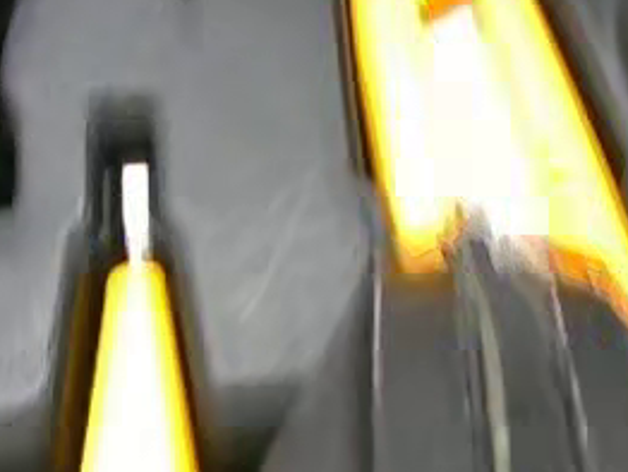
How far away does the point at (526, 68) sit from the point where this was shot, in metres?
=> Around 0.108 metres
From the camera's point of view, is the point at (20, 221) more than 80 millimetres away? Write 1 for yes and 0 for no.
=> 1
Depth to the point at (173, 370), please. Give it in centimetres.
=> Around 9.3 centimetres
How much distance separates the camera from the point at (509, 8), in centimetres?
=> Around 11.3 centimetres
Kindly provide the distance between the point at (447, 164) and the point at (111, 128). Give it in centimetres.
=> Around 3.8 centimetres
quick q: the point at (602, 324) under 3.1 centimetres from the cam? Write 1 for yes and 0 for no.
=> 0
